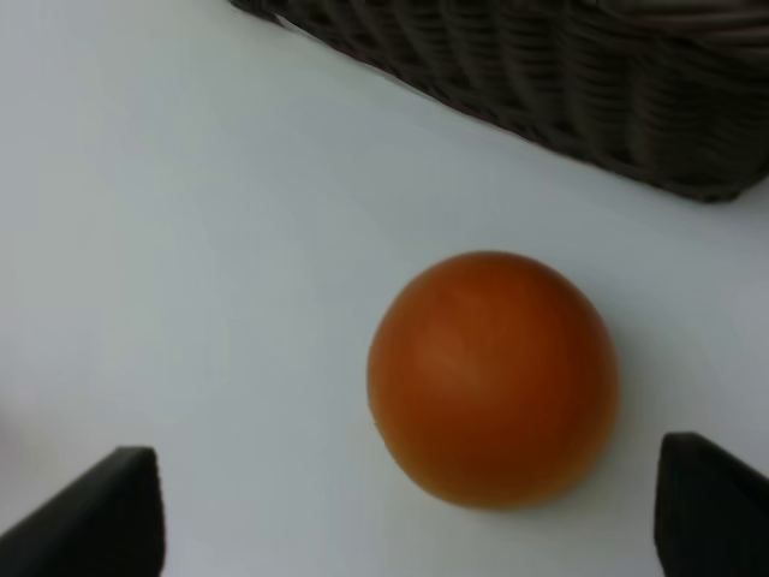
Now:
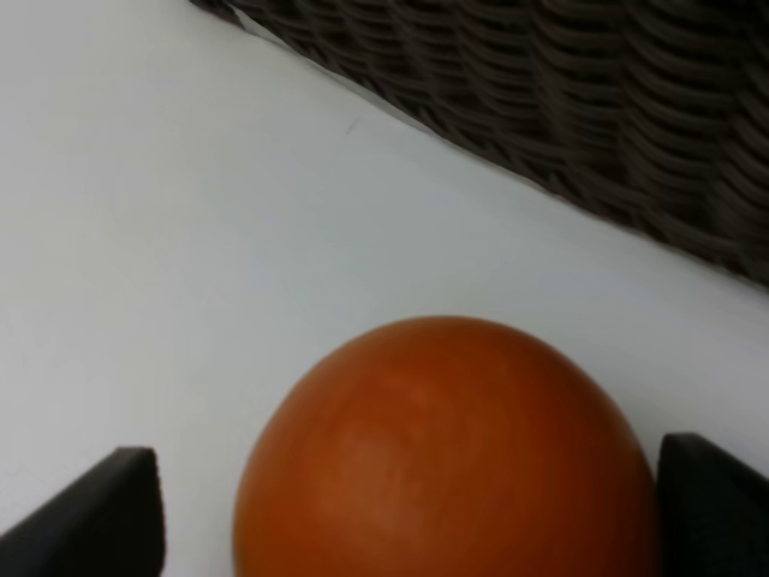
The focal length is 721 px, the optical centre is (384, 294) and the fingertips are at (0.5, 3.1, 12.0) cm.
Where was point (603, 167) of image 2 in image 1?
[560, 124]
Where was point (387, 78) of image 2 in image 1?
[402, 66]
